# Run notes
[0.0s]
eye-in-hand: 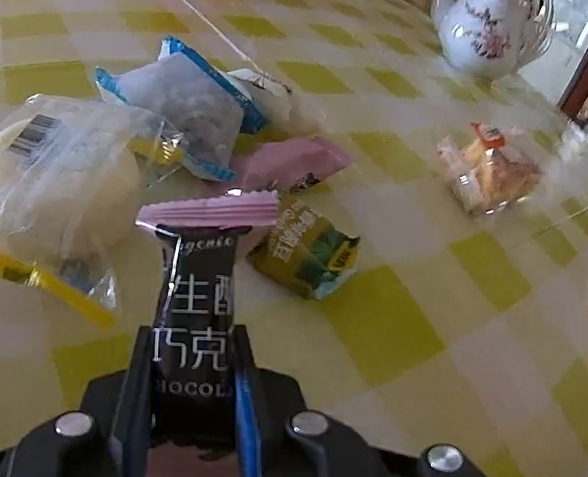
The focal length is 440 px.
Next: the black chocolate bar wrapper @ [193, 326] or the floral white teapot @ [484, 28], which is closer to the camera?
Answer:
black chocolate bar wrapper
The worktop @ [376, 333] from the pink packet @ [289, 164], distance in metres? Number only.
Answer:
0.097
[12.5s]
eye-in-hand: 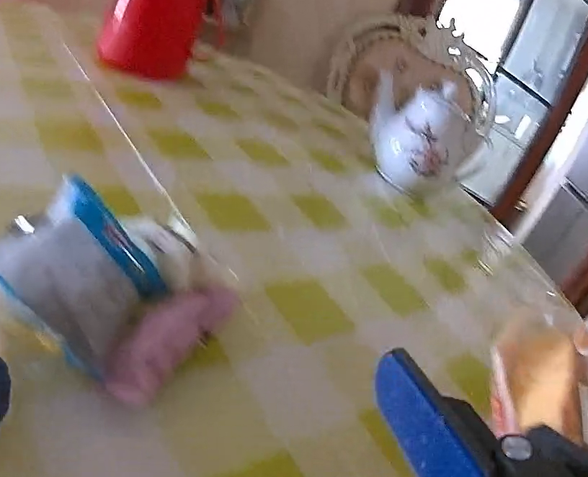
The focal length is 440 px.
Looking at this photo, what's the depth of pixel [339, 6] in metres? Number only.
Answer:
1.315
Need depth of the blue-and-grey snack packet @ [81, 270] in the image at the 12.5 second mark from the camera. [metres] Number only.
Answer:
0.175
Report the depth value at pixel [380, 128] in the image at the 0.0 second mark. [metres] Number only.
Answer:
0.348
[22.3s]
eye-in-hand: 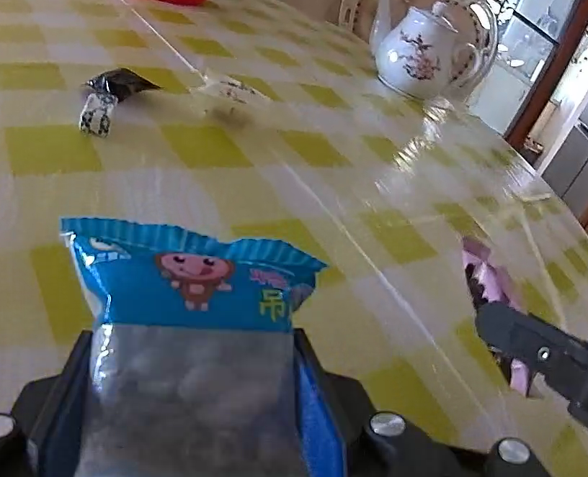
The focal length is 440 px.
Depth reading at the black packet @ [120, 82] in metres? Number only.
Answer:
0.304
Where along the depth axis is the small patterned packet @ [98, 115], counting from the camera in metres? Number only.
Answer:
0.264
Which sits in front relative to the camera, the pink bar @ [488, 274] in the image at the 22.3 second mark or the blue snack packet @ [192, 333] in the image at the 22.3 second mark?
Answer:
blue snack packet
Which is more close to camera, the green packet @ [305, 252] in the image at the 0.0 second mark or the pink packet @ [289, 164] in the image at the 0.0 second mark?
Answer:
green packet
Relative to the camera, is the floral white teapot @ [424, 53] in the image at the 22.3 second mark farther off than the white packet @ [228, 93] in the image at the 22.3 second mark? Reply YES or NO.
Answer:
YES
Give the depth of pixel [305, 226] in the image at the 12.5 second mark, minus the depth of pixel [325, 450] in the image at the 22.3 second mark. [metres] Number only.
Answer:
0.321
